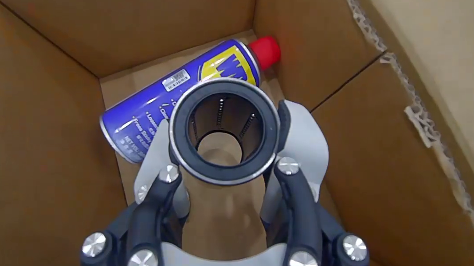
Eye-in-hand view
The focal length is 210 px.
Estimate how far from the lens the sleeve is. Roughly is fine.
The sleeve sits 10 cm from the camera.

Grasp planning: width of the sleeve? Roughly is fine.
The real width of the sleeve is roughly 5 cm.

